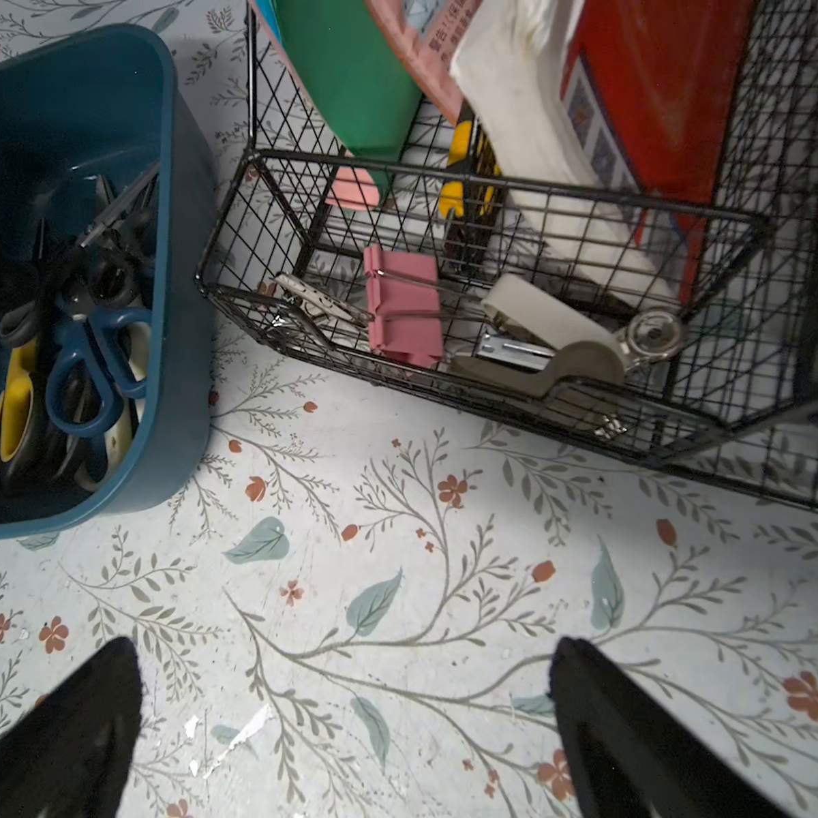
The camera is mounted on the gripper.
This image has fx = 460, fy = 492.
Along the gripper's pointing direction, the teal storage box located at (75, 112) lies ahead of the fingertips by 24.9 cm.
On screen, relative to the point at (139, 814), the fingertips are higher.
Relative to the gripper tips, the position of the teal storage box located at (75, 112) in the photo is higher.
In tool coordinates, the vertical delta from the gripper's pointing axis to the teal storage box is 11.0 cm up.
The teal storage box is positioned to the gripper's left.
